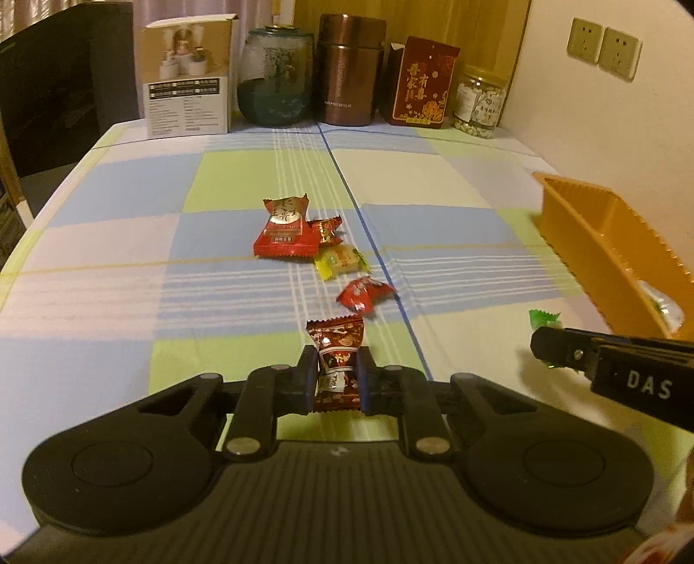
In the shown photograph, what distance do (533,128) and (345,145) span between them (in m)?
0.450

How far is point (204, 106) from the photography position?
0.397 m

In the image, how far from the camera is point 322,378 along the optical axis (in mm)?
141

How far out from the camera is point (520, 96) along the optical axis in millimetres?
571

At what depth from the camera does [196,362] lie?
0.182 meters

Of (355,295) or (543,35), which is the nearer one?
(355,295)

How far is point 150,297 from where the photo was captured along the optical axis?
0.693ft

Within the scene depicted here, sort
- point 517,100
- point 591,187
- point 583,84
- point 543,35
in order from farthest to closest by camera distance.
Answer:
1. point 517,100
2. point 543,35
3. point 583,84
4. point 591,187

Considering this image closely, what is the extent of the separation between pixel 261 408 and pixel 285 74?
473 millimetres

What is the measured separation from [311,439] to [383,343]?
81 mm

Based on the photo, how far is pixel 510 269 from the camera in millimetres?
281

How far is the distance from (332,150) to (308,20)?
0.275 m

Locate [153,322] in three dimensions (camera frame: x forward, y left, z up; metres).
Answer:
(0.196, 0.126, -0.033)

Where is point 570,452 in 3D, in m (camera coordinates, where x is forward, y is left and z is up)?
(0.048, -0.049, -0.038)

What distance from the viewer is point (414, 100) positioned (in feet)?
1.629

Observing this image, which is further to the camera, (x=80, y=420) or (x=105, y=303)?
(x=105, y=303)

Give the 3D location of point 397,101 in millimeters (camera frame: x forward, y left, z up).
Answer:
(495, -102, 297)

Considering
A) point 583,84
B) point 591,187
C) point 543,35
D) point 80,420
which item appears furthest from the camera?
point 543,35

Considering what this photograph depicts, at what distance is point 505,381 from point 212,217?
282 mm

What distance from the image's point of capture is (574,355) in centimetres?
12.0

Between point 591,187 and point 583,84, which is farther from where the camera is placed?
point 583,84

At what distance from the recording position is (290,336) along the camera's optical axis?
0.678 ft

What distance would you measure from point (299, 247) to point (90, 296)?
17.6 centimetres
